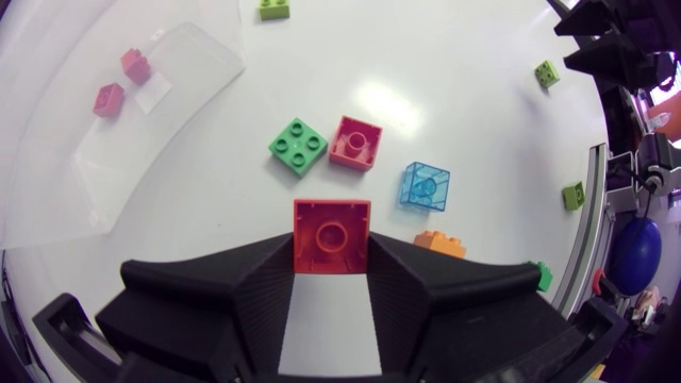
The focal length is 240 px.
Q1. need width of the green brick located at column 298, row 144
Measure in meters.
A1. 0.032 meters

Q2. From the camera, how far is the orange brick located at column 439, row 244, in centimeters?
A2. 15.1 centimeters

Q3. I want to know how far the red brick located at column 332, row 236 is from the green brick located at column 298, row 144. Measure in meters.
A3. 0.085 meters

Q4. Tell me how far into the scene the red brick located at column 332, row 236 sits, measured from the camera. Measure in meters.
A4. 0.106 meters

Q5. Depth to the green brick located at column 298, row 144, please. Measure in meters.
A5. 0.170 meters

